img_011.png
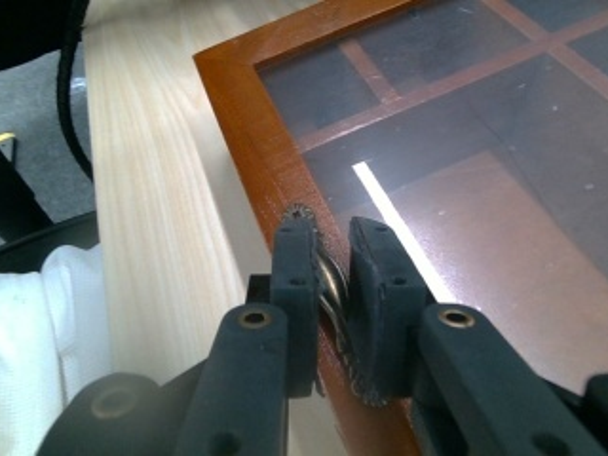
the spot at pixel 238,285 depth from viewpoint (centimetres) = 18.9
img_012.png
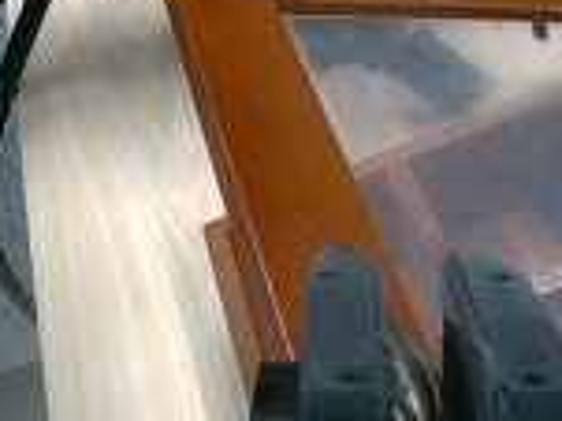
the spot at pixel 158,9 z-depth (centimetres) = 43.8
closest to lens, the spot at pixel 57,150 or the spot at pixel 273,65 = spot at pixel 273,65
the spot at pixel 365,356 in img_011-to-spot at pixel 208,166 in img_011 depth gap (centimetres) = 14.2
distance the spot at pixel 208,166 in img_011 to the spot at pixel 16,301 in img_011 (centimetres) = 16.6
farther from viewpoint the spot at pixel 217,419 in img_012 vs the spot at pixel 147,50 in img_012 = spot at pixel 147,50 in img_012
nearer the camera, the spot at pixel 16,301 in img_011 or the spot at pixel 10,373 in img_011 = spot at pixel 10,373 in img_011
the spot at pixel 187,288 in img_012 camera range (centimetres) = 31.7
